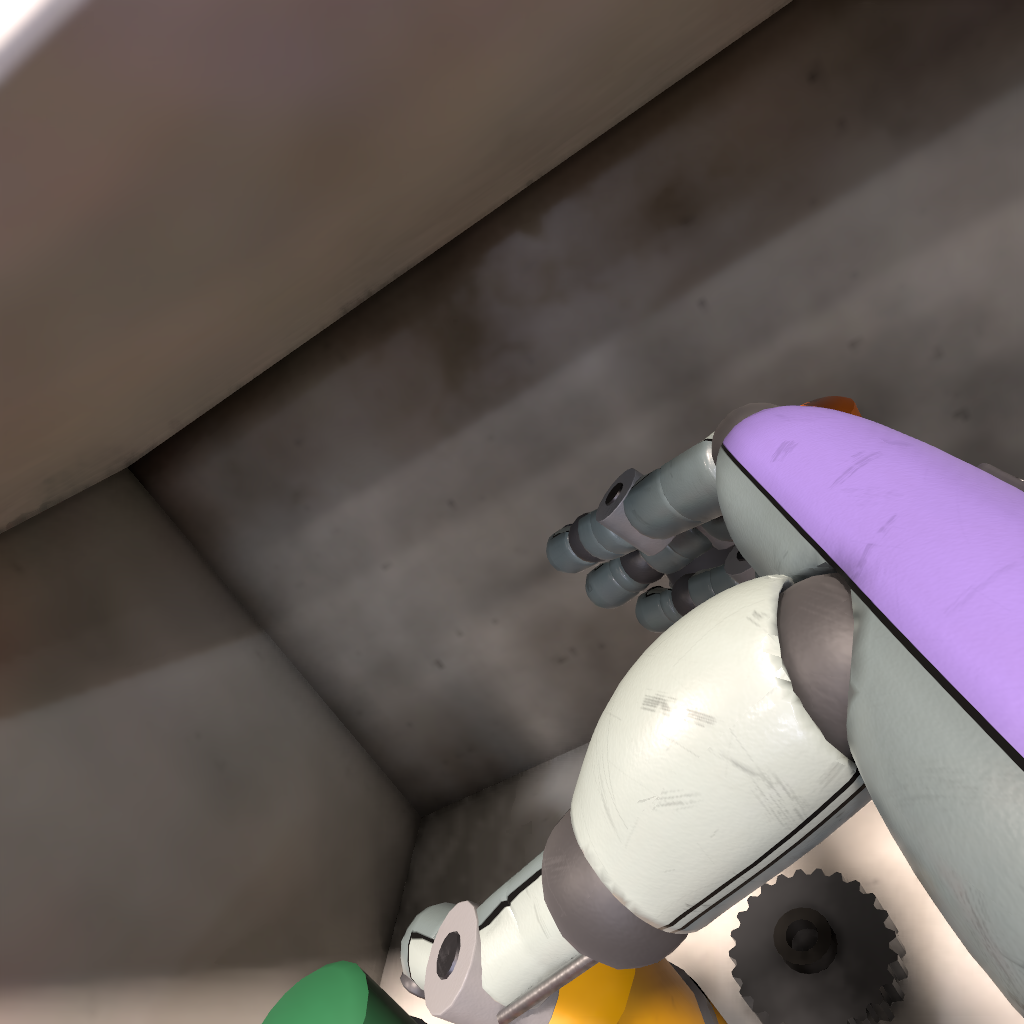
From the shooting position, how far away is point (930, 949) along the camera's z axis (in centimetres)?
36.1

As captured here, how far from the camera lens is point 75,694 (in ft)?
1.481

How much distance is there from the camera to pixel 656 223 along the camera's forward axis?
49.4 cm

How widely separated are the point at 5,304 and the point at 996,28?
0.573m

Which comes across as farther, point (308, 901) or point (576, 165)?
point (308, 901)

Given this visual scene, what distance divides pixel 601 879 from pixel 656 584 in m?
0.521

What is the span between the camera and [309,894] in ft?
1.766

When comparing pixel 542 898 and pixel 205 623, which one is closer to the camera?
pixel 542 898

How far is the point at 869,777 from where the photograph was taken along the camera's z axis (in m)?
0.067

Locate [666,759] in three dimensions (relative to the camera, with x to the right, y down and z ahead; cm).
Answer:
(1.8, 2.9, 8.2)

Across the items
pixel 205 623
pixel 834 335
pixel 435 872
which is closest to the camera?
pixel 834 335

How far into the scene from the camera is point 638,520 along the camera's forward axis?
0.157m

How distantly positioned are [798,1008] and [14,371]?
0.438 meters

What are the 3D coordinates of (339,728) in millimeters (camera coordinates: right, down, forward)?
(-167, 209, 670)

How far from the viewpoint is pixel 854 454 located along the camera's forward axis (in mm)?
91

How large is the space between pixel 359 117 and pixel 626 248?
1.280 ft

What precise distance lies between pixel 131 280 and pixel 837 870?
0.475 m

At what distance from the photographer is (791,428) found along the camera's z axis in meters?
0.106

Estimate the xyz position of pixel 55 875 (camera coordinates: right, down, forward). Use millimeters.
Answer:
(-255, 203, 388)

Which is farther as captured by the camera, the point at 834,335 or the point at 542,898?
the point at 834,335

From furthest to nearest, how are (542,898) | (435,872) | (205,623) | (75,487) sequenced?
(435,872), (205,623), (75,487), (542,898)

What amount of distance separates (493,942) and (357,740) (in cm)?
61.6

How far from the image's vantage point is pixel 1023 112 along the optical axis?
0.454 m
